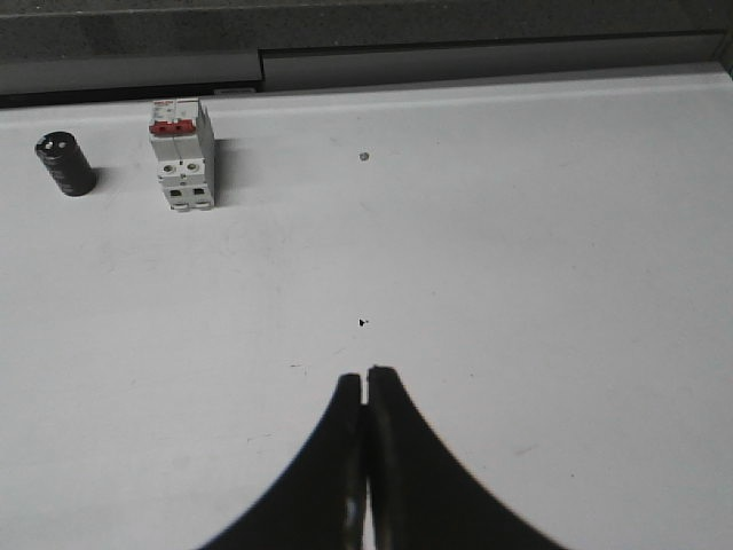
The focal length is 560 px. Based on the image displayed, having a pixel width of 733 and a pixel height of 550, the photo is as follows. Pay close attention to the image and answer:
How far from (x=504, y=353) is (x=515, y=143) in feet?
0.706

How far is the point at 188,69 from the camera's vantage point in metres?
0.531

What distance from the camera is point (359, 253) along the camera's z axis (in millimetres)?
450

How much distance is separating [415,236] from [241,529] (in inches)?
15.93

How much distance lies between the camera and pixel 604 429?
1.230ft

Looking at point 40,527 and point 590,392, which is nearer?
point 40,527

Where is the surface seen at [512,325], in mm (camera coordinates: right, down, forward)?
(111, 47, 417)

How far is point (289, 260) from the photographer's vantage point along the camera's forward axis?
17.50 inches

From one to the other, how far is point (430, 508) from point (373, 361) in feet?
1.093

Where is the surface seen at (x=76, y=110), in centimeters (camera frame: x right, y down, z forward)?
(-26.5, -14.0, 52.6)

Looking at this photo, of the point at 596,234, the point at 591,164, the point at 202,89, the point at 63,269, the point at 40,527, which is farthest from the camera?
the point at 202,89

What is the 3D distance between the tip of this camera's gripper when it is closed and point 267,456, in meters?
0.268

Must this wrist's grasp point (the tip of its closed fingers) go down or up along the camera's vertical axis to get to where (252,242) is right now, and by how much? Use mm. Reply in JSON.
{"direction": "up", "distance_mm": 48}

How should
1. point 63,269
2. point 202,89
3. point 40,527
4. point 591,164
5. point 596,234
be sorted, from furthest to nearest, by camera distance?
point 202,89 → point 591,164 → point 596,234 → point 63,269 → point 40,527

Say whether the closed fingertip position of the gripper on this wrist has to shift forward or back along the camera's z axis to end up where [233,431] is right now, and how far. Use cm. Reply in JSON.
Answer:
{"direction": "forward", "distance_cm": 25.2}

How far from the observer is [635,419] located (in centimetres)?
37.9

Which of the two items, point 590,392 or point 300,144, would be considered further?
point 300,144

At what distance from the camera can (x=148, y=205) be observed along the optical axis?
0.471m

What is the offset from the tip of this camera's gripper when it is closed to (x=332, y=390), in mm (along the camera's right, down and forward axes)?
(-24, 56, 270)

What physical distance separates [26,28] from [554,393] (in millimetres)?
490

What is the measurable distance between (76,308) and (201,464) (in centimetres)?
15.4

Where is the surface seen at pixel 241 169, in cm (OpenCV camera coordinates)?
(-10.7, -8.2, 49.7)

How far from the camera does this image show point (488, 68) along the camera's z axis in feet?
1.873

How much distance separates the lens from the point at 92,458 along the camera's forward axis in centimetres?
35.6

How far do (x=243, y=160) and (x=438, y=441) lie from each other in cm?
45.0

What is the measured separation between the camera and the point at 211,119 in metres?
0.529
